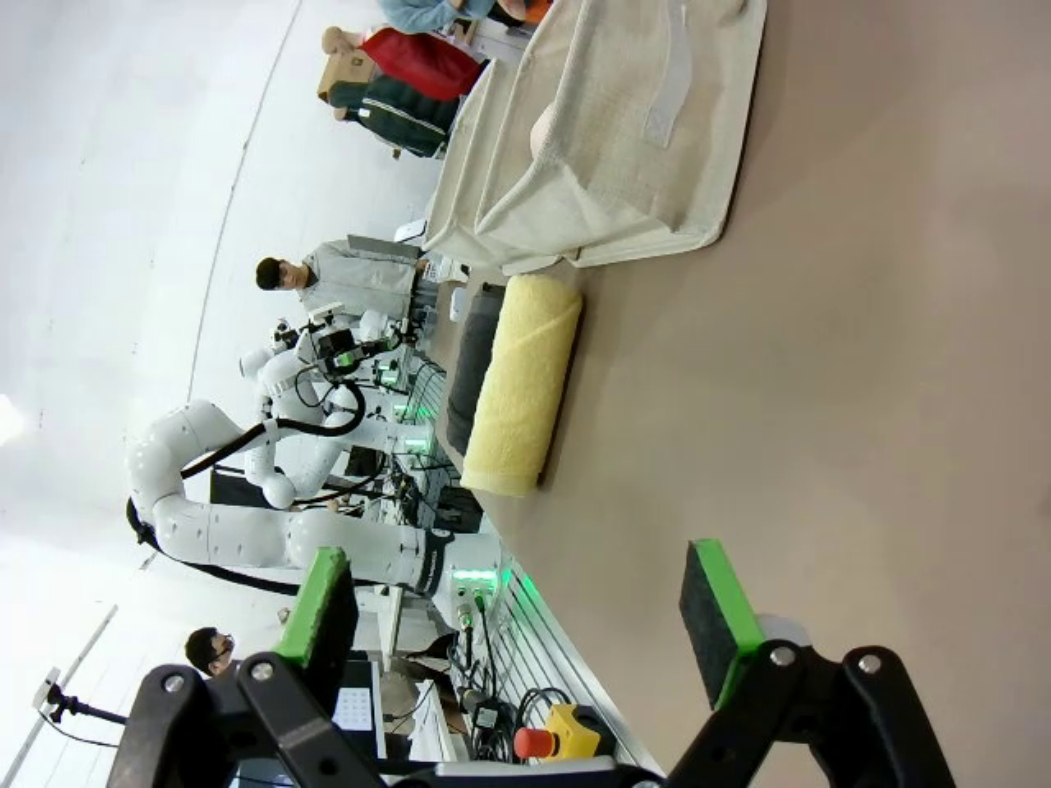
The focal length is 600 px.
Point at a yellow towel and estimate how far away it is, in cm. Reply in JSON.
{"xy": [523, 381], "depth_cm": 55.4}
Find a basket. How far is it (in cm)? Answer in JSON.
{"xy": [606, 146], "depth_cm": 33.4}
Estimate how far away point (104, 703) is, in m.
2.431
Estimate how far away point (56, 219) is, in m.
3.398
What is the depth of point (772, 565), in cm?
27.4
